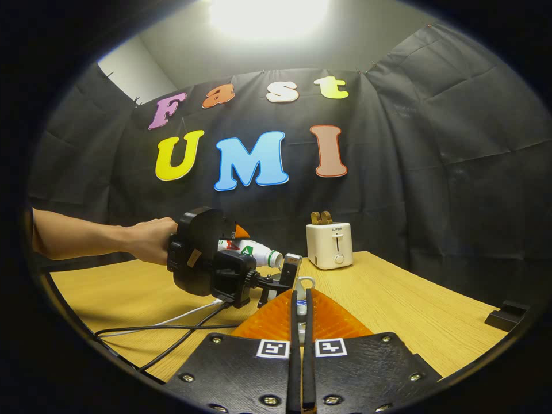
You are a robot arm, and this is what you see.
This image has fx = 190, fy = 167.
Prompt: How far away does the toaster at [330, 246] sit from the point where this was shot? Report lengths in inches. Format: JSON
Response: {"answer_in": 20.9}

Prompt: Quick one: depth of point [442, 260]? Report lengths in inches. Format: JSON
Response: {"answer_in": 16.3}

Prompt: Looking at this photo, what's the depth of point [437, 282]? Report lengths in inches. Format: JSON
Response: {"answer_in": 16.0}

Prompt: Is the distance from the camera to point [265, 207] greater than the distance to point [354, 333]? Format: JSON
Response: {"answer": true}

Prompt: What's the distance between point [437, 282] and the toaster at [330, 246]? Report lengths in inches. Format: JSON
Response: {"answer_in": 17.9}

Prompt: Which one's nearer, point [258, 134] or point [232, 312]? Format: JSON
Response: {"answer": "point [232, 312]"}

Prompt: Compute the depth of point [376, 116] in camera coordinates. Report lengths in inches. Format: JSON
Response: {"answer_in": 29.4}

